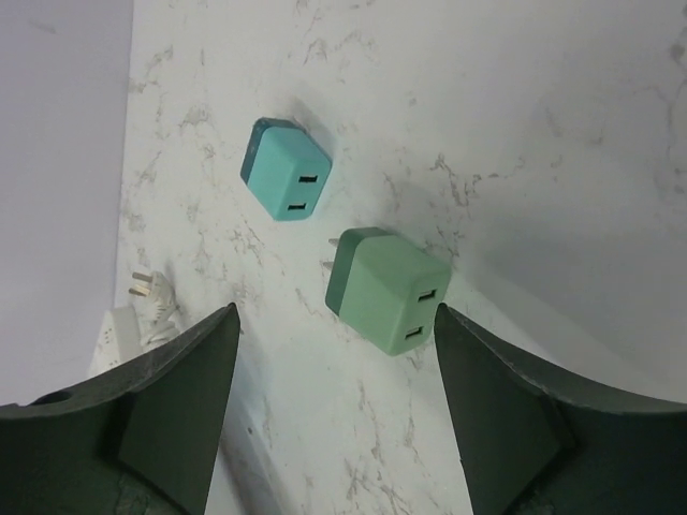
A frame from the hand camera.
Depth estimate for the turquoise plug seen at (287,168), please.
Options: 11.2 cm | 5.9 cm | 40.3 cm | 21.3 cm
21.3 cm
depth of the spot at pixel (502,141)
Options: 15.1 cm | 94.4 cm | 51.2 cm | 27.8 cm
15.1 cm
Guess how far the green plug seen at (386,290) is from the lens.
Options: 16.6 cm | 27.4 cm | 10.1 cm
16.6 cm
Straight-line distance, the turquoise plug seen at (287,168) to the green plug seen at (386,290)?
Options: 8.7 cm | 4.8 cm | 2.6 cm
8.7 cm
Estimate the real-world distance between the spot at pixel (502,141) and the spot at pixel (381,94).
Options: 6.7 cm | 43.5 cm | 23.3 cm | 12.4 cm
6.7 cm
